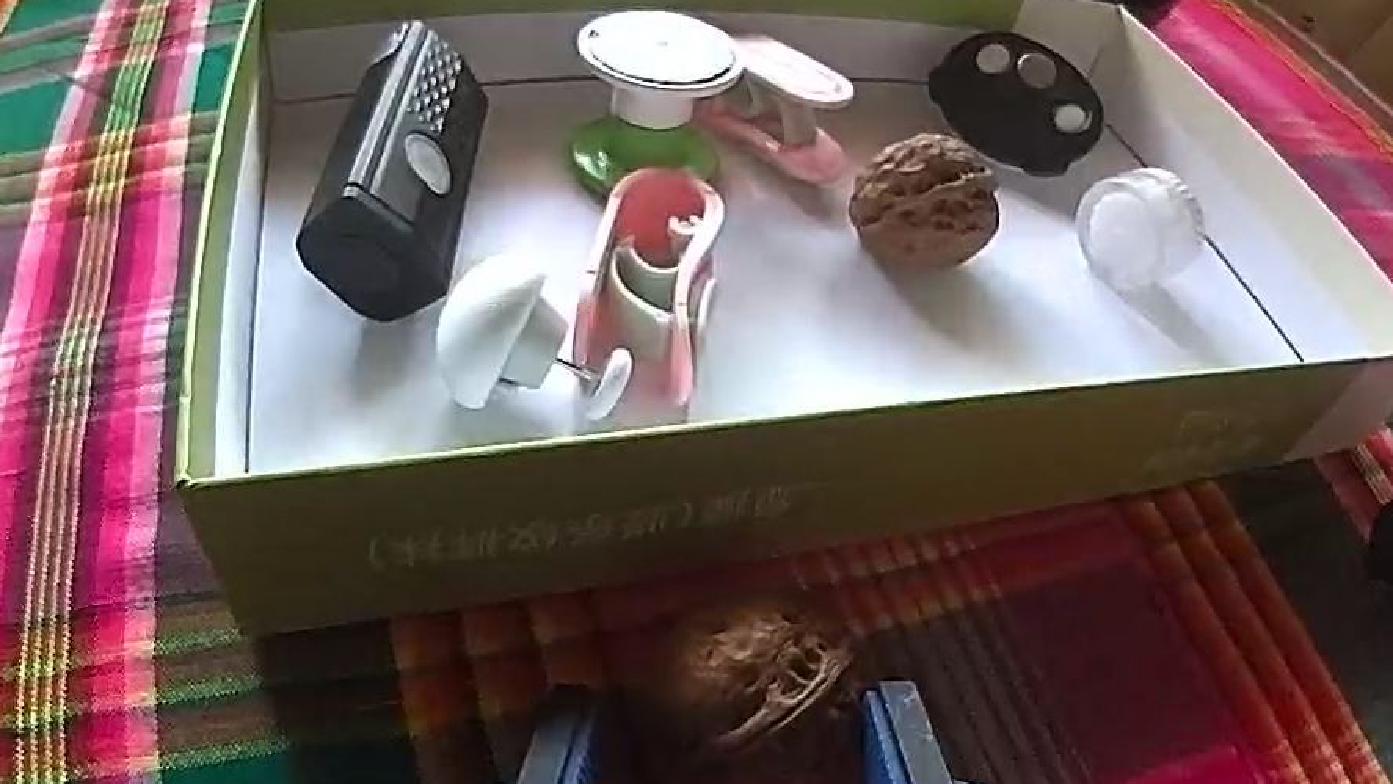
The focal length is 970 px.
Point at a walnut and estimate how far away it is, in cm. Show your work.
Position in the image: (924, 203)
Opposite edges: (912, 137), (933, 267)
Size in the image = √((933 - 912)² + (267 - 137)²) = 132 px
Physical size ≈ 2.7 cm
Distance from the camera = focal length · physical size / size in the image = 970 · 2.7 / 132 = 19.8 cm
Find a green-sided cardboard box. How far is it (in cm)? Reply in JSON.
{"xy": [1211, 386], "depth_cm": 14.6}
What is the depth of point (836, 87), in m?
0.199
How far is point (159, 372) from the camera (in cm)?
15.2
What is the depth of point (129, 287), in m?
0.163
